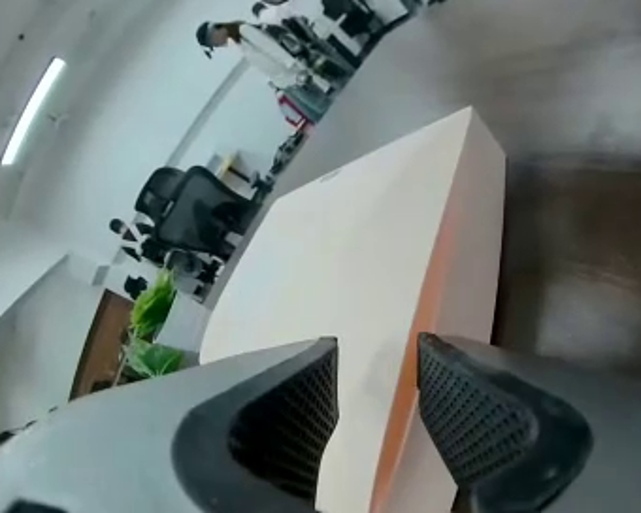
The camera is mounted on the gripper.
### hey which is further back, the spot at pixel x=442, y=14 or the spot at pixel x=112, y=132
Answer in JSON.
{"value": "spot at pixel x=112, y=132"}

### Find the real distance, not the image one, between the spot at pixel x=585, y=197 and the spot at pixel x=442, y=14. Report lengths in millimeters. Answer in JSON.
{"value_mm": 565}

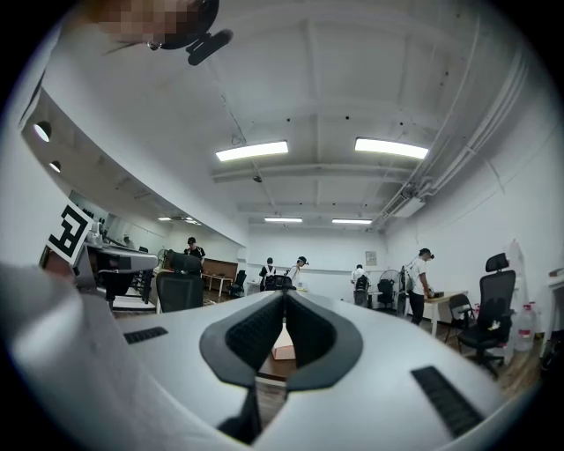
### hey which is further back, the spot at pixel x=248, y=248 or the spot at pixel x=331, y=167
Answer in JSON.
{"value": "spot at pixel x=248, y=248"}

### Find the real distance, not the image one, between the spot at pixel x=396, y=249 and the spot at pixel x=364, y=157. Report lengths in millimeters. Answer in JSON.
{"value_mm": 3421}

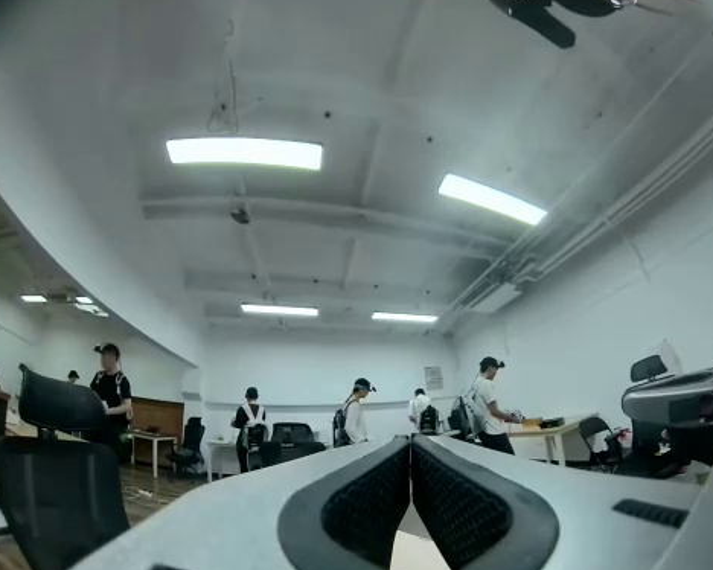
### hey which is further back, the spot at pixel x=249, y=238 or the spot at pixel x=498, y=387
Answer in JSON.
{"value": "spot at pixel x=498, y=387"}

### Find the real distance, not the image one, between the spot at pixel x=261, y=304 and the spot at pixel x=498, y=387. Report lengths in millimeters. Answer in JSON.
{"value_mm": 4543}

